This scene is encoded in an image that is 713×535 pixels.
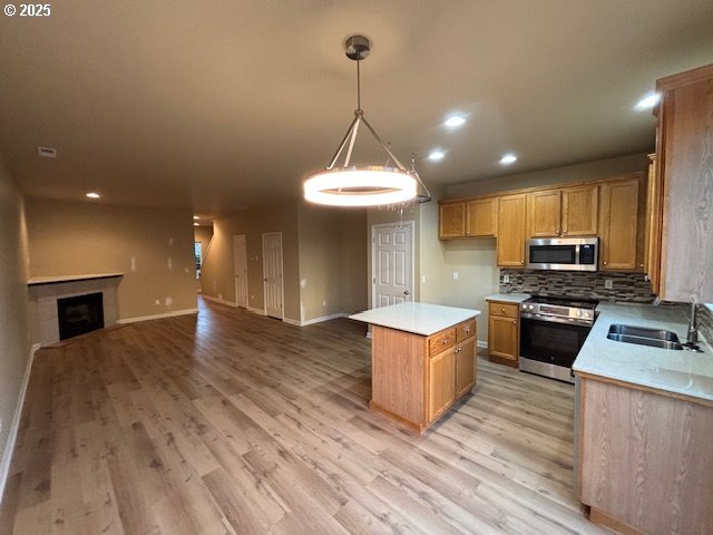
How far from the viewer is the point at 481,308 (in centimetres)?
471

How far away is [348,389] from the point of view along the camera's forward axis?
3410 mm

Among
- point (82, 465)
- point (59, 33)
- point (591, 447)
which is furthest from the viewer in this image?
point (82, 465)

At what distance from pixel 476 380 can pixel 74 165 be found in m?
5.28

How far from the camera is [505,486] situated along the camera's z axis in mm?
2004

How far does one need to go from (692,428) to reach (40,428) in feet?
15.4

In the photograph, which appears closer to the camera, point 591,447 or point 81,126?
point 591,447

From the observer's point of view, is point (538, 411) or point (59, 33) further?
point (538, 411)

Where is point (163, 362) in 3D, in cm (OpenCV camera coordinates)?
(-274, 135, 429)

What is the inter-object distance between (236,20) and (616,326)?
3.50m

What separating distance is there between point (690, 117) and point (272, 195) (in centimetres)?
531

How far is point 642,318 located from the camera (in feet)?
9.29

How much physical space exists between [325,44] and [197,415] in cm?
321

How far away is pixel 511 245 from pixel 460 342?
6.15 feet

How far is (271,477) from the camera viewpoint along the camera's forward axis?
6.89 ft

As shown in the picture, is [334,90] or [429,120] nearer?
[334,90]

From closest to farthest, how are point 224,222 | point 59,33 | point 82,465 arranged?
point 59,33
point 82,465
point 224,222

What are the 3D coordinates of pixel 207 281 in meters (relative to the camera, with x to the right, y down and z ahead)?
(-4.95, 0.46, 10.05)

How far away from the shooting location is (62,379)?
148 inches

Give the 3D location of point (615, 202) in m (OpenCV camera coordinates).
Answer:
(2.86, -0.72, 3.33)

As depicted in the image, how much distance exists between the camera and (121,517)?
1.79 metres

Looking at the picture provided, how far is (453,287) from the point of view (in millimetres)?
4969

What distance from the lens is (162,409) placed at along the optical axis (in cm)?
301
